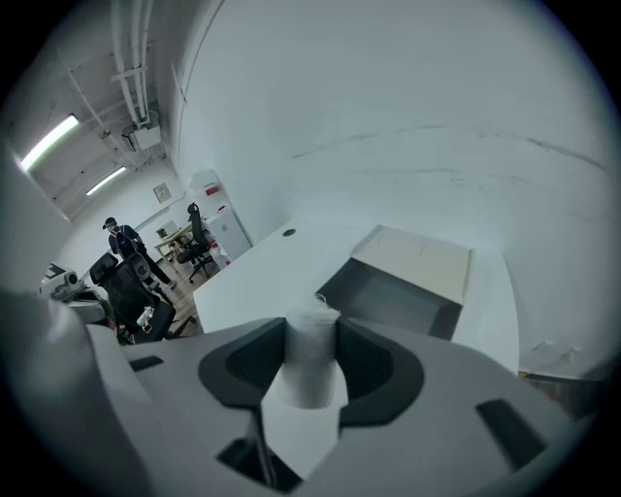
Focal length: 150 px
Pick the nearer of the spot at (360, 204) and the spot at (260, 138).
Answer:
spot at (360, 204)
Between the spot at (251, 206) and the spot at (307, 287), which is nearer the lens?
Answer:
spot at (307, 287)
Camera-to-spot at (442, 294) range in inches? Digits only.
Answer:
7.0
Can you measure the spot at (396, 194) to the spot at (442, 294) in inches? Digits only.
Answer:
11.6
